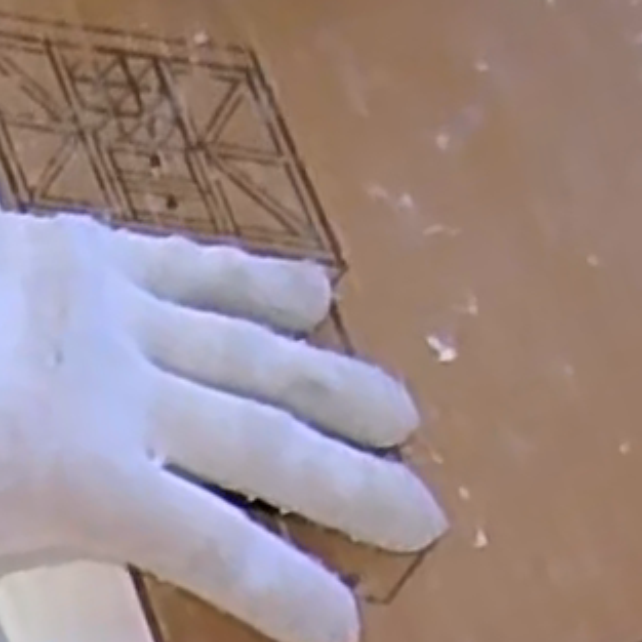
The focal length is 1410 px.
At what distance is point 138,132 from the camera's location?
1.302ft

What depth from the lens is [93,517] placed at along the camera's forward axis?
1.061 ft

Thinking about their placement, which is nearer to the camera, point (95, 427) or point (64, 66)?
point (95, 427)

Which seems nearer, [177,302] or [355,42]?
[177,302]

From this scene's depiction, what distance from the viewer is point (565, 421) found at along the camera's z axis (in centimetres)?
37.7

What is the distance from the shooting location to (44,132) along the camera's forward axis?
0.396 meters

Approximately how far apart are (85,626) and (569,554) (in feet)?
0.414

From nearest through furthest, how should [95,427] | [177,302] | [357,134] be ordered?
1. [95,427]
2. [177,302]
3. [357,134]

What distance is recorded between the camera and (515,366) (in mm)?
381

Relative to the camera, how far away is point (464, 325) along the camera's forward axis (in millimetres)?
384

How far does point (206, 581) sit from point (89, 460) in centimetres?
4.2

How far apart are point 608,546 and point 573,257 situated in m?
0.079

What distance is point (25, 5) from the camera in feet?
1.313

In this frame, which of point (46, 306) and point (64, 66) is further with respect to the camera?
point (64, 66)

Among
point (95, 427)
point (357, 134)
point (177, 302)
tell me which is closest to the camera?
point (95, 427)

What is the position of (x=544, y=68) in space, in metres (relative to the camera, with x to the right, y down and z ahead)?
(0.062, -0.071, 0.406)

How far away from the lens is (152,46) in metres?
0.402

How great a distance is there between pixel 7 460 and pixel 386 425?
10.3 centimetres

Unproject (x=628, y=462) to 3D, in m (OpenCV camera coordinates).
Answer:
(0.080, 0.037, 0.373)

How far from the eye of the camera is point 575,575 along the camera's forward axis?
14.38 inches

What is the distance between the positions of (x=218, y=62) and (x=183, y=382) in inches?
4.18

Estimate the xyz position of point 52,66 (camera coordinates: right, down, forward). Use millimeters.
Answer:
(-76, -72, 400)

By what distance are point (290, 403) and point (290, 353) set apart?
0.013m
